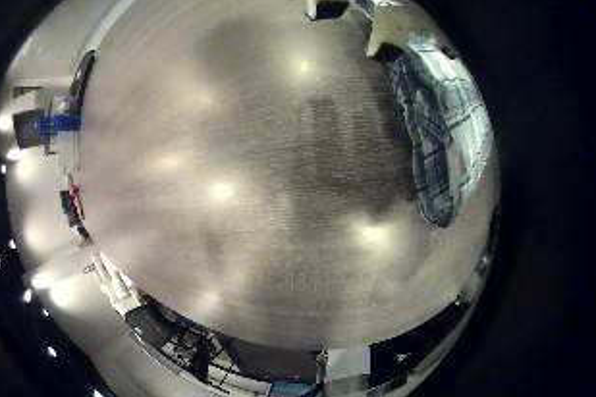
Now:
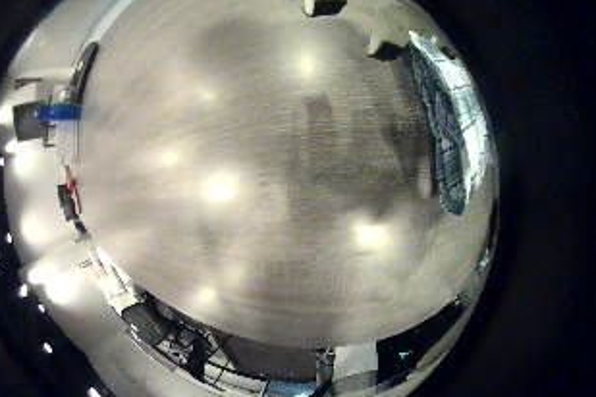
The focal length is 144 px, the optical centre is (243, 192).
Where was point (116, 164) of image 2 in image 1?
[118, 170]
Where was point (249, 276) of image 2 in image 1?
[250, 279]
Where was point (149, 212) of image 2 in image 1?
[150, 217]
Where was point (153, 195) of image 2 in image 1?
[154, 200]
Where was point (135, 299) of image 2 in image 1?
[139, 303]
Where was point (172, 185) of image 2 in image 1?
[173, 191]
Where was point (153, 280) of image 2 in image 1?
[153, 284]
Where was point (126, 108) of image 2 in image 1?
[127, 115]
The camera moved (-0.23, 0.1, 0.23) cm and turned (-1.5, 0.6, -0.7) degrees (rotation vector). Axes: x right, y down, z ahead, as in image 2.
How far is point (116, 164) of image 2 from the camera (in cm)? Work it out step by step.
Match in image 1: (118, 170)
Lens distortion: too large to triangulate
Estimated depth ≈ 19.7 cm
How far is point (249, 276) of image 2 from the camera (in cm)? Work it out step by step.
Match in image 1: (250, 279)
Lens distortion: too large to triangulate
Estimated depth ≈ 13.4 cm
